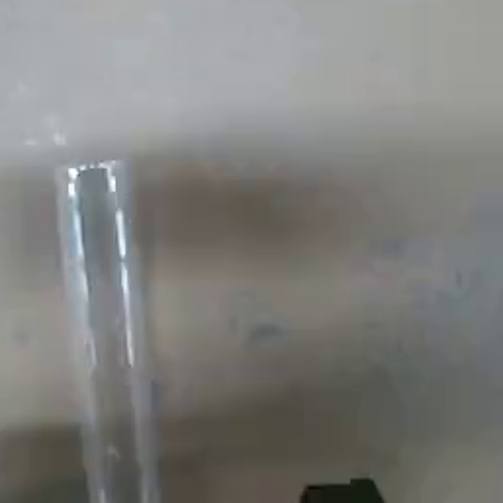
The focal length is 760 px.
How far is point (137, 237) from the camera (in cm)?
18.9
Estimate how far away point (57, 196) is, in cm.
18.7
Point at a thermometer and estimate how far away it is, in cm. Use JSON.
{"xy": [110, 431], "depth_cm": 19.7}
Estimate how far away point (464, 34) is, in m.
0.183
